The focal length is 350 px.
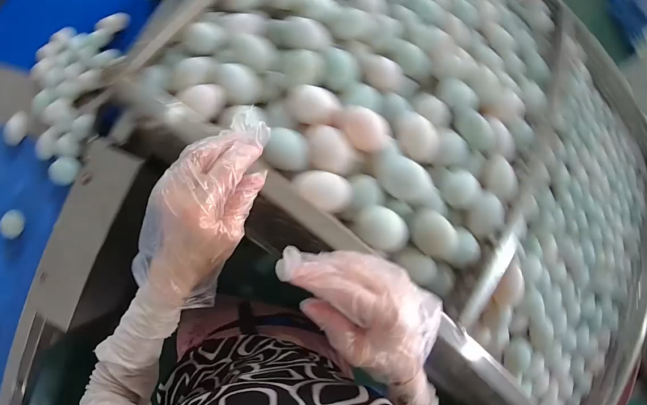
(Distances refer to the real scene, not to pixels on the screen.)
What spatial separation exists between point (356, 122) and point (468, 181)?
160mm

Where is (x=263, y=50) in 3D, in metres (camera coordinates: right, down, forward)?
(-0.066, -0.192, 0.404)

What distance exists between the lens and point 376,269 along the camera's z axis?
10.50 inches

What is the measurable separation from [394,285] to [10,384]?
724 mm

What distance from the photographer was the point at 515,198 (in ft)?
1.39

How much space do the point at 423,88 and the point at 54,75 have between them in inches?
27.94

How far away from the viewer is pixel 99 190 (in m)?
0.51

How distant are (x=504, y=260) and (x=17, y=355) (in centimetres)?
81.9

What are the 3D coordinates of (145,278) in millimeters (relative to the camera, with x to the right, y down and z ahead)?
(-161, 69, 282)

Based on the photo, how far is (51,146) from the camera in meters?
0.50

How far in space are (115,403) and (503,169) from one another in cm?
54.0

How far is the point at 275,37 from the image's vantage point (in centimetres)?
41.1

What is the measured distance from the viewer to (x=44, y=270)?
46.1cm

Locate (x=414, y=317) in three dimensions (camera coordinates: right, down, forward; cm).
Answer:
(7.6, 8.8, 26.2)

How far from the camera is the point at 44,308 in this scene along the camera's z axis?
451mm

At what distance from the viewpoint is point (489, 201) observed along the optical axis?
1.346ft

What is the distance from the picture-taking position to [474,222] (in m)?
0.41
